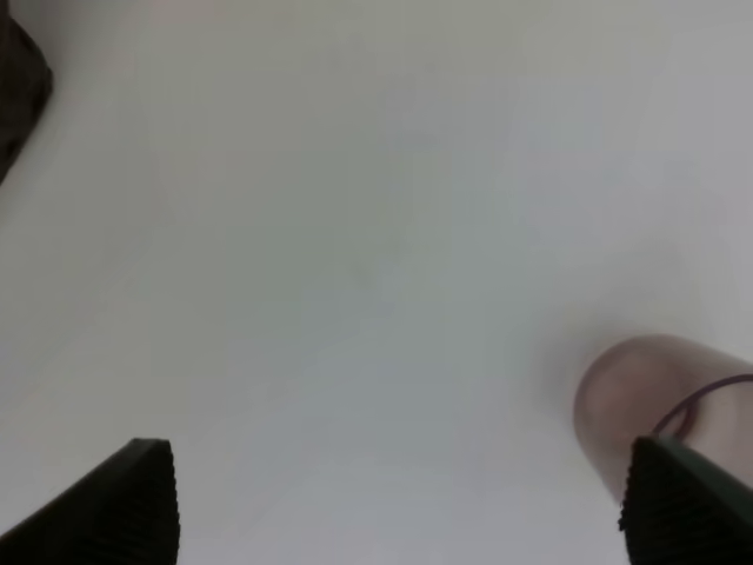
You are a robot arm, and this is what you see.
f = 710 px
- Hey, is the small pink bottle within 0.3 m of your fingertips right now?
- Yep
